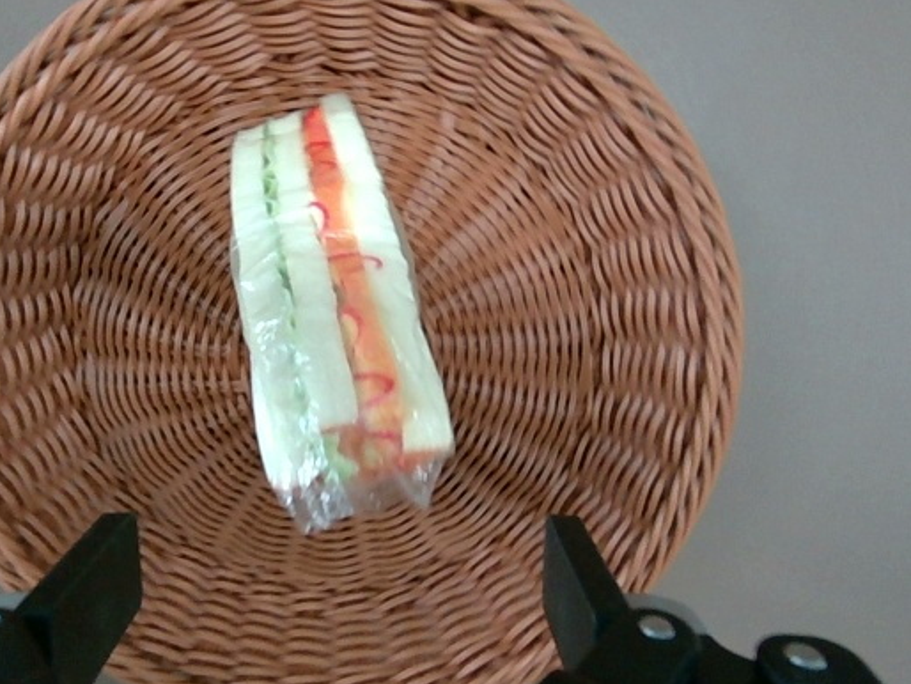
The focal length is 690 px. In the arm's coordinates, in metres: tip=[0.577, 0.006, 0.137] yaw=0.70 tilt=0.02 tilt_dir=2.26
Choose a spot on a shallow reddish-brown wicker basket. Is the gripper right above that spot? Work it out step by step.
Shallow reddish-brown wicker basket: at (80, 362)
Where the gripper would land: (349, 508)
Gap right in the image ≈ -0.120 m
Gap up in the image ≈ 0.011 m
Image right, in the arm's axes = (cos(yaw), sin(yaw)) = (cos(0.70), sin(0.70)) = (0.765, 0.644)
Image up, in the arm's axes = (-sin(yaw), cos(yaw)) = (-0.644, 0.765)
Move = gap right × image right + gap up × image up = -0.120 × (0.765, 0.644) + 0.011 × (-0.644, 0.765) = (-0.099, -0.069) m
Goal = tip + move = (0.577, 0.006) + (-0.099, -0.069) = (0.478, -0.063) m
Length of the move = √((-0.099)² + (-0.069)²) = 0.121 m
Lined up (within 0.02 m)? 0.121 ≥ 0.02, so no
